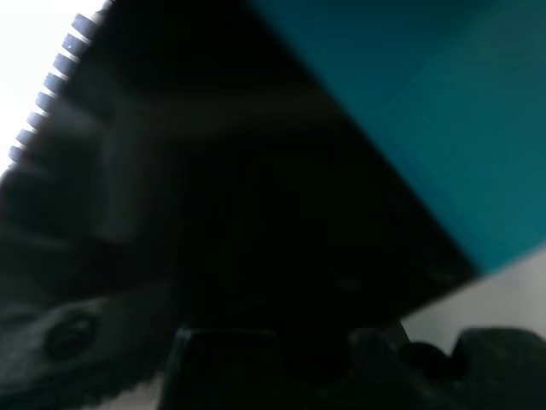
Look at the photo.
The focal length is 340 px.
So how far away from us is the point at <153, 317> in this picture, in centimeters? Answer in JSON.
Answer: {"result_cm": 11.9}
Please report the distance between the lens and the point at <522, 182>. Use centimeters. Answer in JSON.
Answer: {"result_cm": 18.4}
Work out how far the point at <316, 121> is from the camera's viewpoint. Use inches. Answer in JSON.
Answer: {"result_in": 5.3}
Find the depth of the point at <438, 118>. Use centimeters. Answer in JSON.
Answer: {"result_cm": 12.7}
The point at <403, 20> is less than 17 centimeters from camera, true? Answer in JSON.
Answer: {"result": true}
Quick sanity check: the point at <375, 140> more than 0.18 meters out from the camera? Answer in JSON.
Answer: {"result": false}
